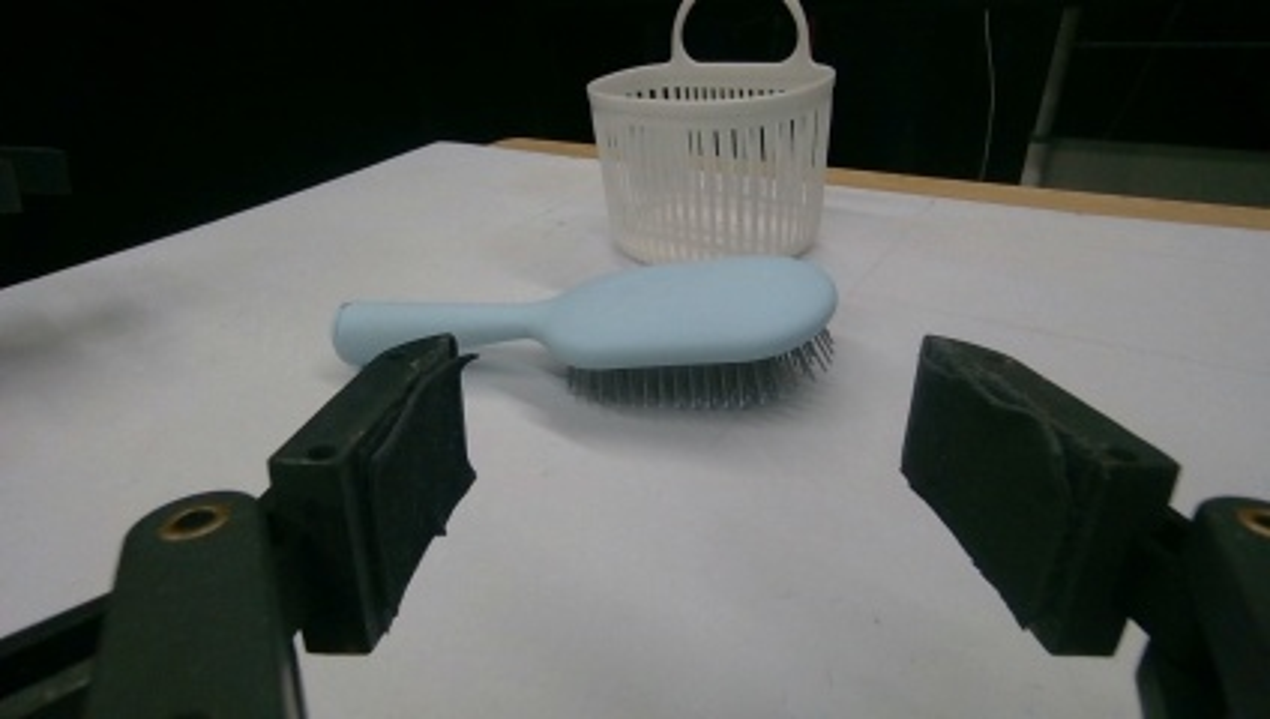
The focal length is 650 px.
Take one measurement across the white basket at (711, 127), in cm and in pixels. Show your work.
Actual size ≈ 11.9 cm
Edge pixels: (597, 136), (827, 121)
Apparent size = √((827 − 597)² + (136 − 121)²) = 230 px
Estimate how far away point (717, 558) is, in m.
0.20
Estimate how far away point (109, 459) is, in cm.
27.1
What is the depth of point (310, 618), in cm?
7.1
